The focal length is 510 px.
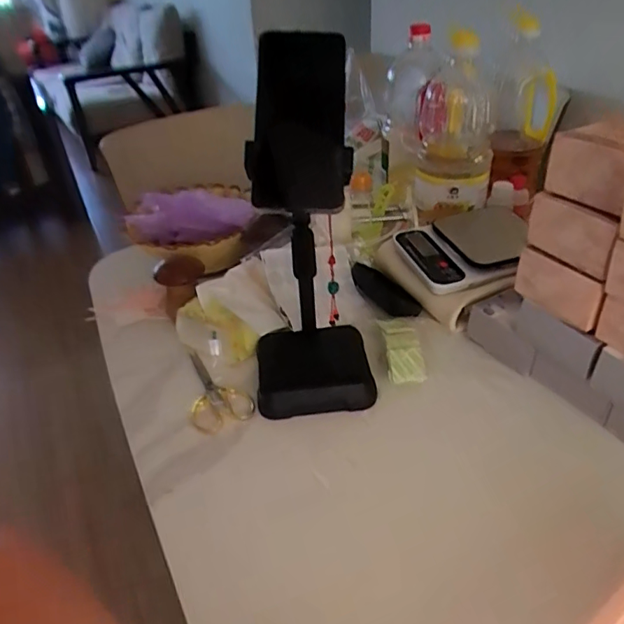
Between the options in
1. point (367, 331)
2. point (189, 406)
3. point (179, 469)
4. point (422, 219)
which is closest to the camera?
point (179, 469)

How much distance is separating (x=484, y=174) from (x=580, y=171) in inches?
12.52

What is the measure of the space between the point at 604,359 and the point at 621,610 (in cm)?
21.0

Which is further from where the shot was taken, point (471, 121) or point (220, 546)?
point (471, 121)

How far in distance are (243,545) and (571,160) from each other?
456 millimetres

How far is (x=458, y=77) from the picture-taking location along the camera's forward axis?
2.225 ft

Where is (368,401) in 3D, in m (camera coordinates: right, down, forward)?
(0.058, 0.092, 0.528)

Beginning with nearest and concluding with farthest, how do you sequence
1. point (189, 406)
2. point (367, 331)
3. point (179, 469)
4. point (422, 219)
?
point (179, 469) < point (189, 406) < point (367, 331) < point (422, 219)

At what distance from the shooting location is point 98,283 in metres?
0.77

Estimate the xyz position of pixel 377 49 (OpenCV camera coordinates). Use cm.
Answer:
(18.4, -73.9, 144.5)

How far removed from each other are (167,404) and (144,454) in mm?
73

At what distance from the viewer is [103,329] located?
0.69m

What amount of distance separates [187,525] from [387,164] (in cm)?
59.8

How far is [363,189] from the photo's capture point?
752 mm

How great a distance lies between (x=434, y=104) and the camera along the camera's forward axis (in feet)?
2.31

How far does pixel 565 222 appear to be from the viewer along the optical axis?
1.440 feet

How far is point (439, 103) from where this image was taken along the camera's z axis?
699 millimetres

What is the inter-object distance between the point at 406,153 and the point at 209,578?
0.66m

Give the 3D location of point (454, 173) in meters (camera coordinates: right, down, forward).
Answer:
(0.197, -0.192, 0.711)

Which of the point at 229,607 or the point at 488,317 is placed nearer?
the point at 229,607

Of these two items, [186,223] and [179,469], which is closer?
[179,469]

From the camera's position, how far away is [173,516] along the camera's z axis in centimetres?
46.7

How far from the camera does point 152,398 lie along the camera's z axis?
57.7 centimetres
